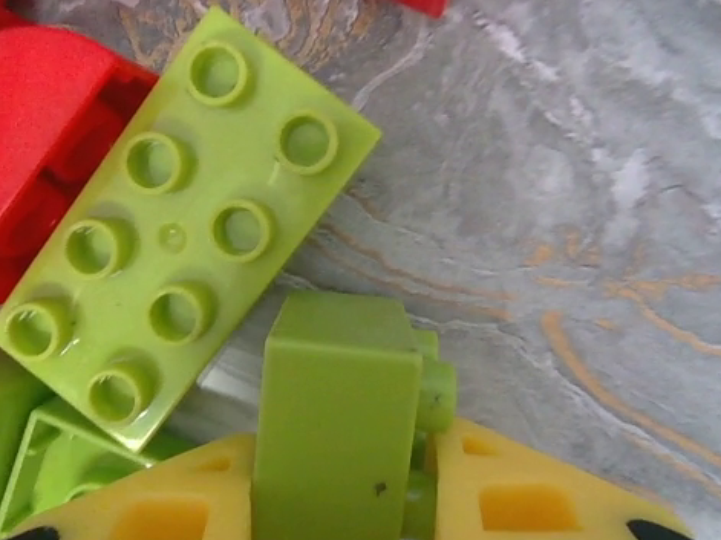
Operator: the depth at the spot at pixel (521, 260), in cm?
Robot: 10.6cm.
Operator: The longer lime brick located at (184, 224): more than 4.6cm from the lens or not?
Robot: Yes.
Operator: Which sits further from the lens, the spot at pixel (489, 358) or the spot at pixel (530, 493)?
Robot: The spot at pixel (489, 358).
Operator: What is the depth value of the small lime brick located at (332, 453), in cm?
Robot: 7.6cm.
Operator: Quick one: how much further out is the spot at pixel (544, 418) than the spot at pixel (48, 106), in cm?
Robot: 3.4cm.
